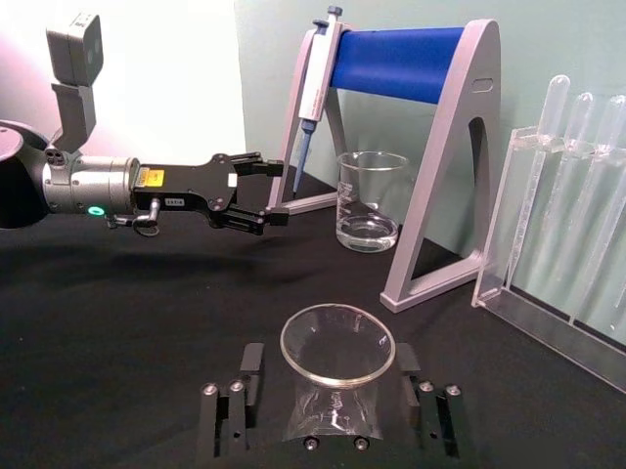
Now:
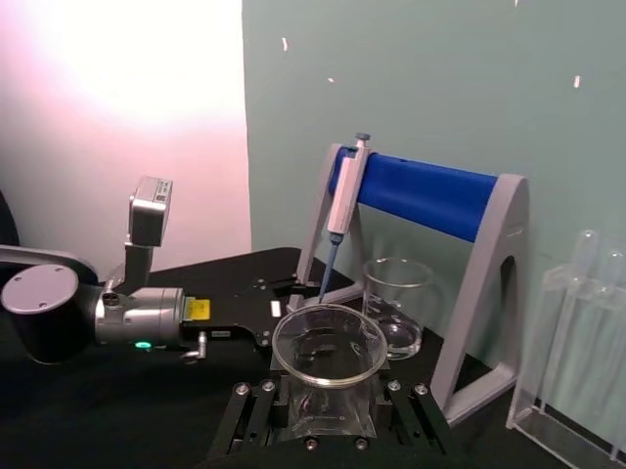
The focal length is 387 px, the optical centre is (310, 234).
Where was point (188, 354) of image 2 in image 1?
[139, 217]
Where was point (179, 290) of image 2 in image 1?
[130, 158]
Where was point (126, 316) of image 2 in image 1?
[74, 177]
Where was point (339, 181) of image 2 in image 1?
[310, 61]
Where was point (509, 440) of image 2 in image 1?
[470, 315]
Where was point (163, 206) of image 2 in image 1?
[81, 34]
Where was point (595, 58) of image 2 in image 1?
out of view
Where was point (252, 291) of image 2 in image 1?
[211, 165]
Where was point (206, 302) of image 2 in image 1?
[160, 172]
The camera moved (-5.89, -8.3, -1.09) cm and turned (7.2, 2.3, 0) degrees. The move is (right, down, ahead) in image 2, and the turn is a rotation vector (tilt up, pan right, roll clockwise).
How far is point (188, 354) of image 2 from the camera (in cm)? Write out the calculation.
In image 1: (139, 217)
Lens distortion: small
With the camera's turn undone = (139, 217) rotated by (-7.2, -2.3, 0) degrees = (120, 266)
Disparity in y = 266 − 354 = -88 px
Pixels from centre = 266 − 234 = 32 px
Depth = (focal length × move down − pixels from centre × move ahead) ÷ disparity = (387 × (-8.3) − 32 × (-1.09)) ÷ (-88) = (-3212.1 − (-34.88)) ÷ (-88) = -3177.22 ÷ (-88) = 36.1 cm
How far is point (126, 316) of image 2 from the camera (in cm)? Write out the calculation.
In image 1: (74, 177)
Lens distortion: small
With the camera's turn undone = (74, 177) rotated by (-7.2, -2.3, 0) degrees = (55, 225)
Disparity in y = 225 − 316 = -91 px
Pixels from centre = 225 − 234 = -9 px
Depth = (focal length × move down − pixels from centre × move ahead) ÷ disparity = (387 × (-8.3) − (-9) × (-1.09)) ÷ (-91) = (-3212.1 − 9.81) ÷ (-91) = -3221.91 ÷ (-91) = 35.4 cm
